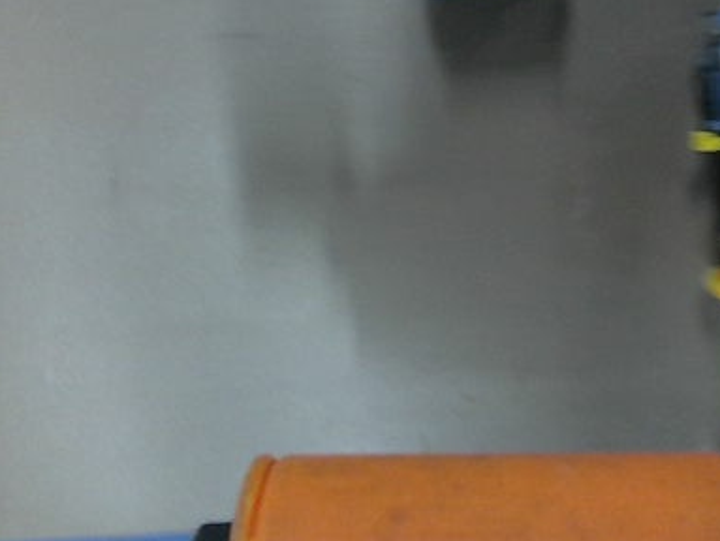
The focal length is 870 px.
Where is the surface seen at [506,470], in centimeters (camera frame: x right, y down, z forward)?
(2.3, 3.1, 13.7)

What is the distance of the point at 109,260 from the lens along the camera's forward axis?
0.820ft

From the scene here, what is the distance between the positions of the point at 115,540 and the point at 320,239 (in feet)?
0.372

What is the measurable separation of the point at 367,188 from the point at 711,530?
0.139m

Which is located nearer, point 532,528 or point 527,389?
point 532,528

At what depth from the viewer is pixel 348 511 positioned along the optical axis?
0.425ft

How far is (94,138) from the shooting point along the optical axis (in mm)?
241

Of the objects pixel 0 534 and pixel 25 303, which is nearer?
pixel 25 303

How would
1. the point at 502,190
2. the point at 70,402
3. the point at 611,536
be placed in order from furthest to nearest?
the point at 70,402, the point at 502,190, the point at 611,536

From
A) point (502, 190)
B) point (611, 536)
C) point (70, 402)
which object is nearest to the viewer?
point (611, 536)

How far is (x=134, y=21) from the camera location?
232 mm

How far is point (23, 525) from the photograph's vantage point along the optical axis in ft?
0.899

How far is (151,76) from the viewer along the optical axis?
9.26 inches

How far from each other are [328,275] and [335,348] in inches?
0.87

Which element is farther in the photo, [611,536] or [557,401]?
[557,401]

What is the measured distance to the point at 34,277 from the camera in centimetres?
25.2

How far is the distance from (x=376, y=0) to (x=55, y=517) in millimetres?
180

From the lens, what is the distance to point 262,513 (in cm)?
13.1

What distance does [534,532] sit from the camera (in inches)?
4.90

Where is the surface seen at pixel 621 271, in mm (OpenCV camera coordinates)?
(74, 0, 243)

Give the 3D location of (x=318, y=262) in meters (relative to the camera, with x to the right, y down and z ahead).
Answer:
(-0.012, -0.002, 0.247)

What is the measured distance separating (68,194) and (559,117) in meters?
0.136

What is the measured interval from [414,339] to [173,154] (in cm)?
8.5
